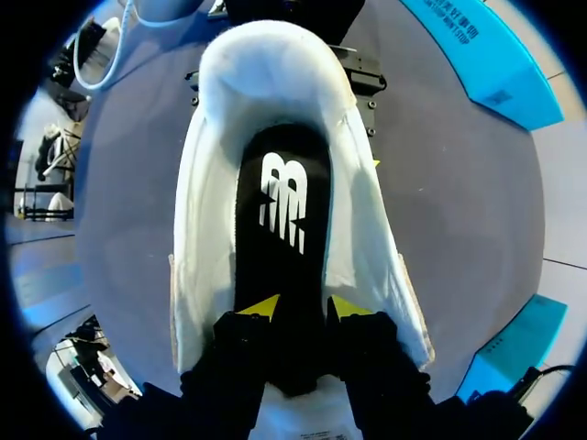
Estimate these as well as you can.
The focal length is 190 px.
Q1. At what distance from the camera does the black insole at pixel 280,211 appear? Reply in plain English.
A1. From where the picture was taken, the black insole at pixel 280,211 is about 10.9 centimeters away.

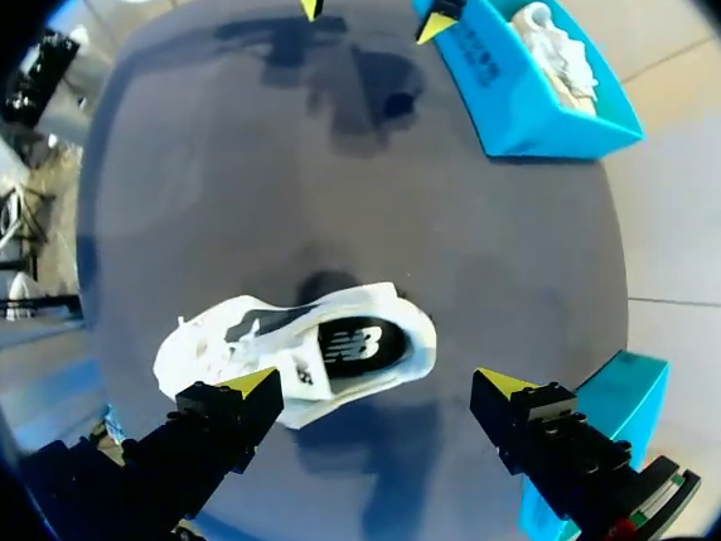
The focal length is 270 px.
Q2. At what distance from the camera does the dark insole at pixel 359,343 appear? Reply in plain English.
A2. From where the picture was taken, the dark insole at pixel 359,343 is about 23.9 centimeters away.

